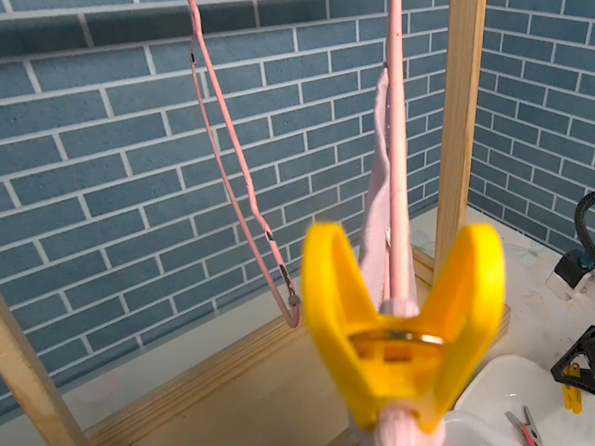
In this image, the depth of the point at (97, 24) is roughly 56.8 centimetres.
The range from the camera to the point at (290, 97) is 72.5 centimetres.
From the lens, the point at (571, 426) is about 49.2 centimetres away.
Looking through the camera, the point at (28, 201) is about 62.1 centimetres away.
